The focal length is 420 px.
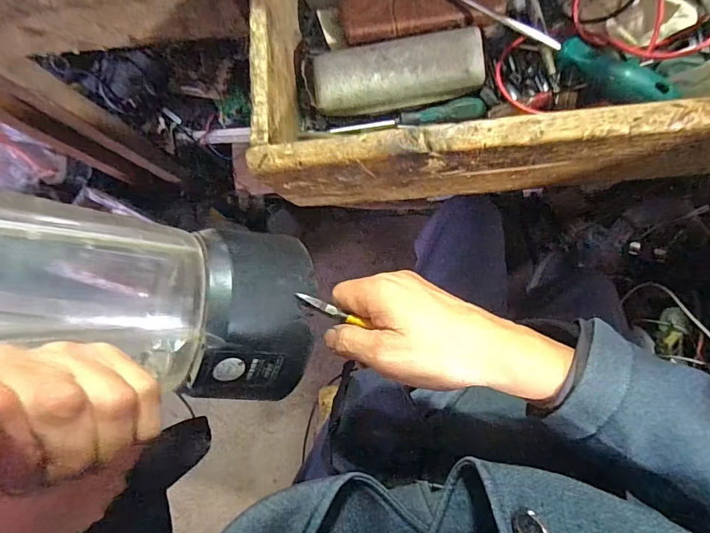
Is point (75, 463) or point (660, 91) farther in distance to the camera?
point (660, 91)

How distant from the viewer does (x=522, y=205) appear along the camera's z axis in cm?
95.4

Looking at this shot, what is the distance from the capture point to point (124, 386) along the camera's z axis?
200 mm

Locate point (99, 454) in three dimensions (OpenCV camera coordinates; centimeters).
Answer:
(-11.5, 8.5, 18.9)

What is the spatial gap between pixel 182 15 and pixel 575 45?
0.378 m

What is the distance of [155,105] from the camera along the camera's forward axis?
89.3 centimetres

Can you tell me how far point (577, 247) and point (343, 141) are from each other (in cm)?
75.2

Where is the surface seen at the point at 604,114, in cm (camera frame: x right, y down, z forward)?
(16.8, -10.2, 27.7)

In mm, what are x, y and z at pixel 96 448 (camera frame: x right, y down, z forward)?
(-115, 81, 188)

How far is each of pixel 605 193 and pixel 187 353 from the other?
84.5 centimetres

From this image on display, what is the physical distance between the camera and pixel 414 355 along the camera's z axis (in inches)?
9.80

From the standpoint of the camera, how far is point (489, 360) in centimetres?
24.7

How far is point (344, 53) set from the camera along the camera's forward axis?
0.375 meters

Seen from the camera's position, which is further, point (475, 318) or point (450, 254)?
point (450, 254)

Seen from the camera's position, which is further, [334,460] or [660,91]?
[334,460]

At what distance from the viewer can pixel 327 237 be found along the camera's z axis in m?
1.056

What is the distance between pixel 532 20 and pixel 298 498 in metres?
0.422

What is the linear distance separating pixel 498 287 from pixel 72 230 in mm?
923

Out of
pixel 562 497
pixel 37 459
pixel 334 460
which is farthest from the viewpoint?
pixel 334 460

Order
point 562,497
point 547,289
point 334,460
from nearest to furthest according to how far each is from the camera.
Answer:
point 562,497, point 334,460, point 547,289

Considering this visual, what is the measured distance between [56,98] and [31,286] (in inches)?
23.91

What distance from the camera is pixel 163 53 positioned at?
809mm

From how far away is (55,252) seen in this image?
0.233 meters
